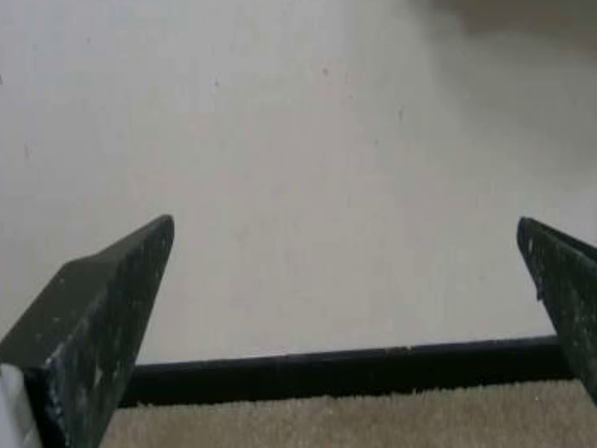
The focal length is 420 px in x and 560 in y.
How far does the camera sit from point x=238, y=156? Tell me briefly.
The depth of point x=238, y=156 is 0.418 m.
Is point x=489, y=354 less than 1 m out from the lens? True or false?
true
